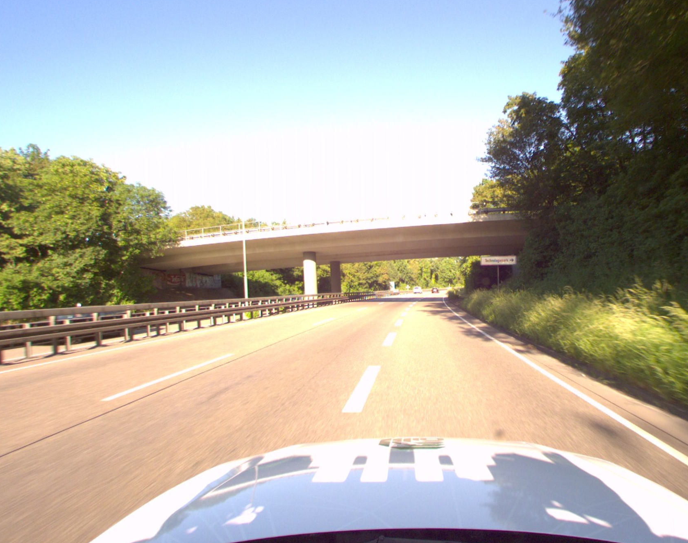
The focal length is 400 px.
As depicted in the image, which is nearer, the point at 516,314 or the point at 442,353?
the point at 442,353

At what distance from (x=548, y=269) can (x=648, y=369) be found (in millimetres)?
18143

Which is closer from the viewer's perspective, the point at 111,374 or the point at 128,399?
the point at 128,399

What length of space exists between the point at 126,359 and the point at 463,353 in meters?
7.74

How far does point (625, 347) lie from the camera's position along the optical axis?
552 cm

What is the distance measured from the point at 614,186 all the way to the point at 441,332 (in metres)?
8.58

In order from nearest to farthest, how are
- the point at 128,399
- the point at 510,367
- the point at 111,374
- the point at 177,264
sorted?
the point at 128,399 → the point at 510,367 → the point at 111,374 → the point at 177,264

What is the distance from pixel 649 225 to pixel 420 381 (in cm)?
1125

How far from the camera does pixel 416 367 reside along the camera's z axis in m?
7.52

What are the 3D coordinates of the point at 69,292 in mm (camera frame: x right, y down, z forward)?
(-20794, 1739, 34764)

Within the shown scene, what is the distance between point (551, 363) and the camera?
7485mm

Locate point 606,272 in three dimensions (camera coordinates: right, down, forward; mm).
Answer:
(9975, 34, 13662)

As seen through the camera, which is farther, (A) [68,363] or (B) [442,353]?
(A) [68,363]

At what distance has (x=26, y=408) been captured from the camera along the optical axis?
6030 mm

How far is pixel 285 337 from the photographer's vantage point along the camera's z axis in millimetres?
13341

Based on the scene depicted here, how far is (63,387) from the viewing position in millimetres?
7256

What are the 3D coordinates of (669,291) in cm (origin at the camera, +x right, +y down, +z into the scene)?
(867, 51, 933)

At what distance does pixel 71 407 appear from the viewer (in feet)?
19.2

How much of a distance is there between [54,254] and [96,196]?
561 cm

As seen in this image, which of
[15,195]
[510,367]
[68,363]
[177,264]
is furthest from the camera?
[177,264]

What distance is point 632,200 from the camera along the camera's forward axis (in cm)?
1427

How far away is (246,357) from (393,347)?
3.61 m

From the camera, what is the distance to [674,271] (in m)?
10.3
